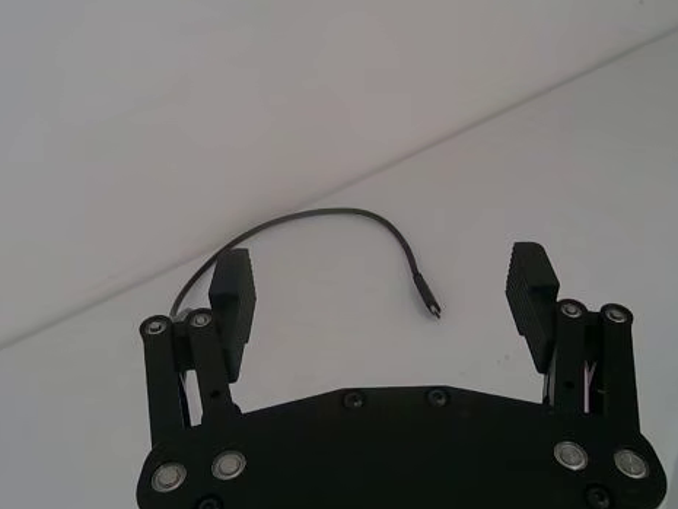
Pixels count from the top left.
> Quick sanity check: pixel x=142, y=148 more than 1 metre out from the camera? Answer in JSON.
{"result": false}
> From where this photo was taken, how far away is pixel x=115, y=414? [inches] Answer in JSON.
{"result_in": 15.2}
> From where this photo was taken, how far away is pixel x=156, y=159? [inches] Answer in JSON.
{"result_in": 16.7}
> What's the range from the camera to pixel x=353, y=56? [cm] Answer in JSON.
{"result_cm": 47.8}
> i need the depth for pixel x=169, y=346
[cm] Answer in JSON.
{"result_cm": 14.4}
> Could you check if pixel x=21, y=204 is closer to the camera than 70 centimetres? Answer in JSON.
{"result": true}
